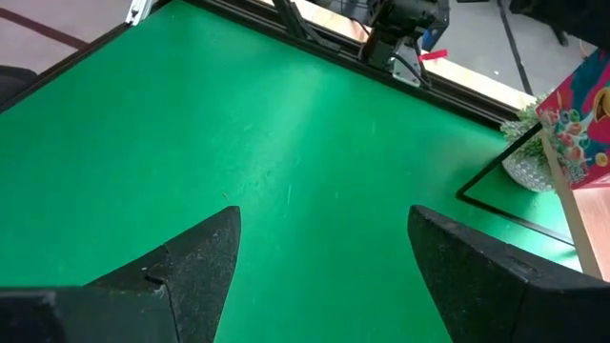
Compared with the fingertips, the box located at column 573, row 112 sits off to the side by 8 inches to the right.
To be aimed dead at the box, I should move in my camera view up.
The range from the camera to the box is 9 inches.
